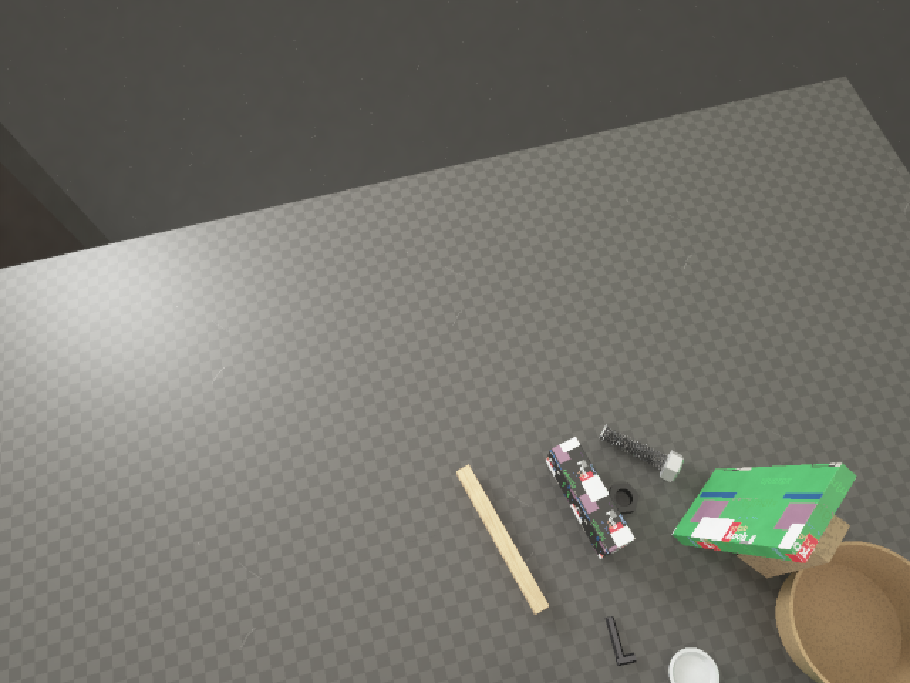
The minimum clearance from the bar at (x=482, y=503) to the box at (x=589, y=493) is 7.8 cm.
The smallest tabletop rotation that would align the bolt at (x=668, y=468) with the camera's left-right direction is 29 degrees.
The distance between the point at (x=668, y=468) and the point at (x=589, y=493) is 10.3 cm.
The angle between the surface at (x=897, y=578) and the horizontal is 80 degrees.
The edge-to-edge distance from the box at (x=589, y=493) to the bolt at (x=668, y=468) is 3.3 cm.
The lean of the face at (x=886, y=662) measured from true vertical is 89 degrees.
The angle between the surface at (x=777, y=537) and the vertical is 19 degrees.
